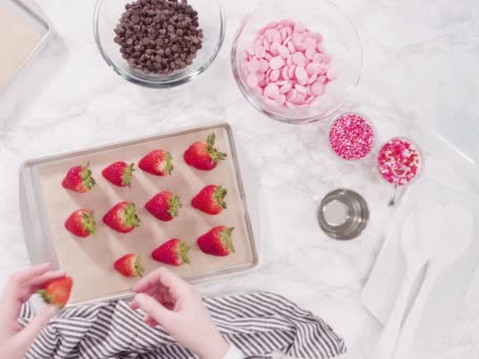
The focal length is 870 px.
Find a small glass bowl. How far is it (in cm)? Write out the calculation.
Position in the image: (372, 145)
Endpoints: (330, 123), (377, 153)
Apparent size = √((377 − 330)² + (153 − 123)²) = 56 px
Actual size ≈ 6.3 cm
Depth = focal length × actual size / apparent size = 870 × 6.3 / 56 = 97.9 cm
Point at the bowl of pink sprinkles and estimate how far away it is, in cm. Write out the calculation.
Position in the image: (399, 161)
Endpoints: (391, 139), (409, 183)
Apparent size = √((409 − 391)² + (183 − 139)²) = 48 px
Actual size ≈ 5.3 cm
Depth = focal length × actual size / apparent size = 870 × 5.3 / 48 = 96.1 cm
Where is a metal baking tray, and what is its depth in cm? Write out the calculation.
Position in the image: (150, 232)
Endpoints: (22, 224), (247, 205)
Apparent size = √((247 − 22)² + (224 − 205)²) = 226 px
Actual size ≈ 24.2 cm
Depth = focal length × actual size / apparent size = 870 × 24.2 / 226 = 93.2 cm
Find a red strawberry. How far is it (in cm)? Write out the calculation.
Position in the image: (204, 154)
Endpoints: (184, 160), (225, 153)
Apparent size = √((225 − 184)² + (160 − 153)²) = 42 px
Actual size ≈ 4.4 cm
Depth = focal length × actual size / apparent size = 870 × 4.4 / 42 = 91.1 cm
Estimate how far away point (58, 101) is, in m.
0.961
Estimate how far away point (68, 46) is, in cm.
95.8
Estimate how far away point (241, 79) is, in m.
0.943
